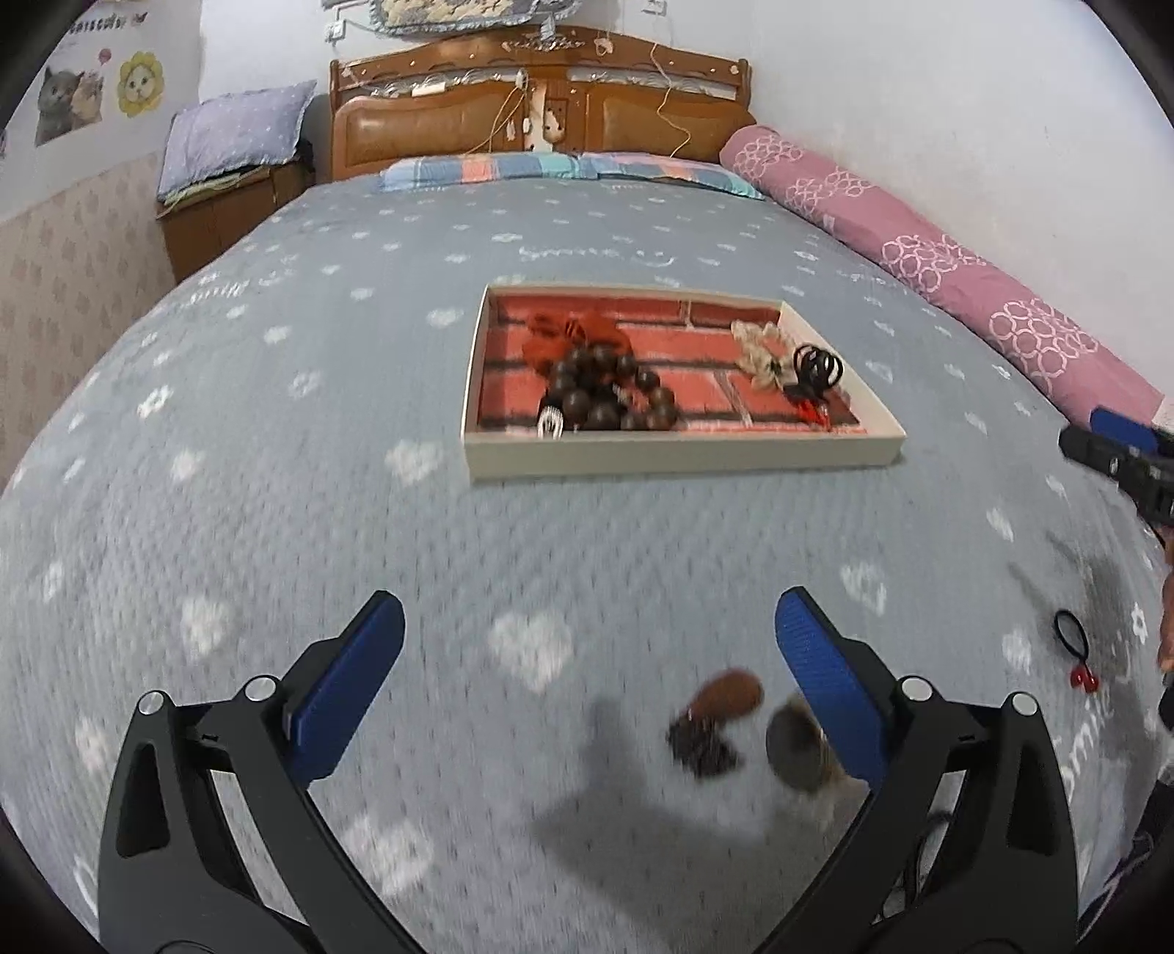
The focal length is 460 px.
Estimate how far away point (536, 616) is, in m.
0.21
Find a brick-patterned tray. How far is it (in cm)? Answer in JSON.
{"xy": [679, 352], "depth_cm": 40.7}
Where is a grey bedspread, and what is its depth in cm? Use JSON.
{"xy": [258, 461], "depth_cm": 26.6}
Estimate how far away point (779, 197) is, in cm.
123.8
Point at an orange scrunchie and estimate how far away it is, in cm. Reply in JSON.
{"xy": [552, 339], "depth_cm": 35.8}
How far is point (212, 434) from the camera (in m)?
0.28
